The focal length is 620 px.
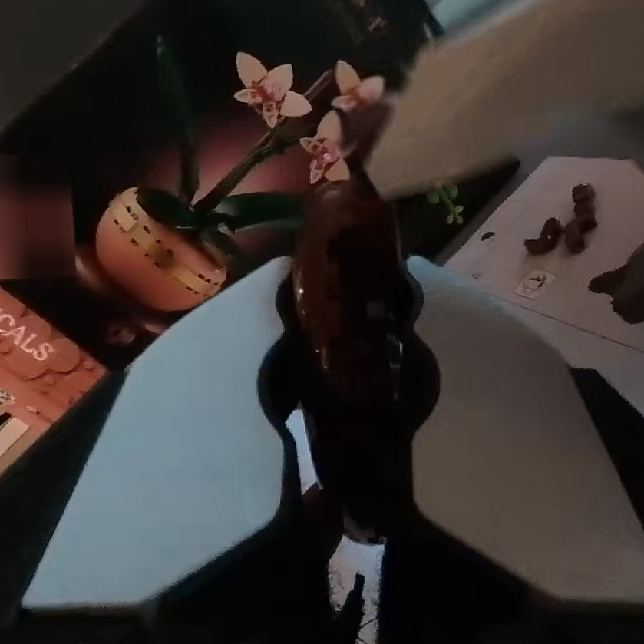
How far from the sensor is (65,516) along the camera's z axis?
7.5 cm

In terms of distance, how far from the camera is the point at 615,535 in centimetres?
6.9

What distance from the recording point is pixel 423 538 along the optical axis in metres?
0.071

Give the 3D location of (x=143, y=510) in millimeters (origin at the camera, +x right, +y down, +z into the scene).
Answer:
(-21, 22, 75)

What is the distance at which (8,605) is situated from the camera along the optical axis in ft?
0.216

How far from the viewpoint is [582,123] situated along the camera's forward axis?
1.128ft

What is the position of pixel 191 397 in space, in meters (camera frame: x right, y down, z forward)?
(-0.019, 0.011, 0.091)

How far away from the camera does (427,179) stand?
0.094 metres

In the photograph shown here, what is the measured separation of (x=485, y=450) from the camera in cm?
8.0

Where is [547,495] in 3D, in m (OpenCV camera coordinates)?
(0.027, 0.021, 0.074)

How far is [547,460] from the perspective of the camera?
78 mm

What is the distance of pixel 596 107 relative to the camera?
71mm
